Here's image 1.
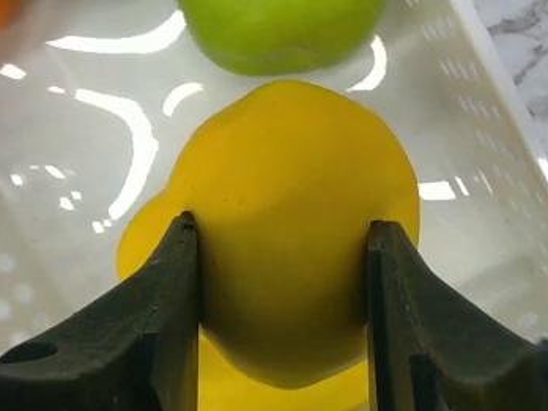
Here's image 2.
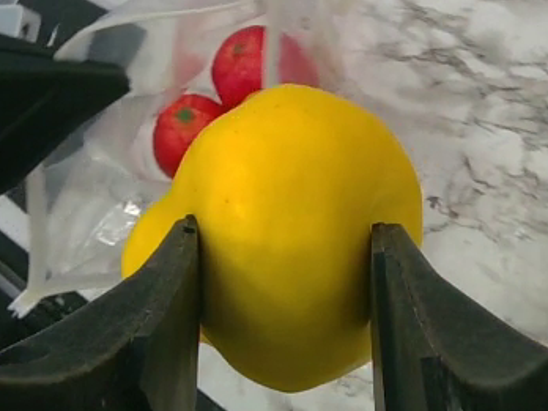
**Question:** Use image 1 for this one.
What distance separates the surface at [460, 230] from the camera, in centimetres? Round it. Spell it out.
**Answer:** twenty-six centimetres

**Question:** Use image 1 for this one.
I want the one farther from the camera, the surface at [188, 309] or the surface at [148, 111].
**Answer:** the surface at [148, 111]

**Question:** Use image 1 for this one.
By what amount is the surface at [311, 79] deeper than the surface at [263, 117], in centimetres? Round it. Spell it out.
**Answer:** ten centimetres

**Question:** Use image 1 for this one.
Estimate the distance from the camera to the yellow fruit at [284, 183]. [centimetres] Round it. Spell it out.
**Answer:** fourteen centimetres

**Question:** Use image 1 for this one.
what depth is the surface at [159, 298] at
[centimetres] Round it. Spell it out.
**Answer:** ten centimetres

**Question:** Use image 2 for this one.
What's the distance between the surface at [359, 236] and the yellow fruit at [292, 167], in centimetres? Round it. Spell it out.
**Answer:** two centimetres

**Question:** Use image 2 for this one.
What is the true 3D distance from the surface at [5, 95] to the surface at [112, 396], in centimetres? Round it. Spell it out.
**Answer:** twenty-one centimetres

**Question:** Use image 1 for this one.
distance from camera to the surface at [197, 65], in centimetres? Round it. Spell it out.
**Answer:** twenty-five centimetres

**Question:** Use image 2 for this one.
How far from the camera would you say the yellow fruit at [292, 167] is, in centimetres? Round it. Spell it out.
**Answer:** thirteen centimetres

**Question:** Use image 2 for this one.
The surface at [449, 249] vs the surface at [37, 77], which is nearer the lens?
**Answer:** the surface at [37, 77]

